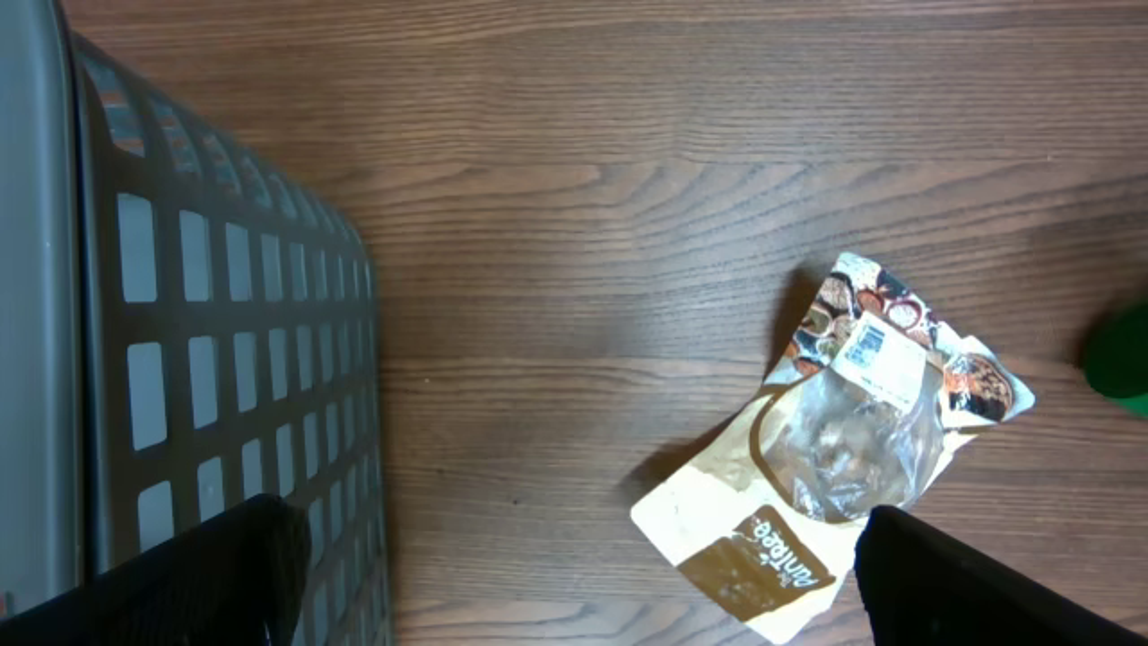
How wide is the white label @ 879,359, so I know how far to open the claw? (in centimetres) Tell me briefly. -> Somewhere near 4.8 cm.
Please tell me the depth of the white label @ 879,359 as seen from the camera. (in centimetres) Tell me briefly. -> I'd estimate 31.9 cm.
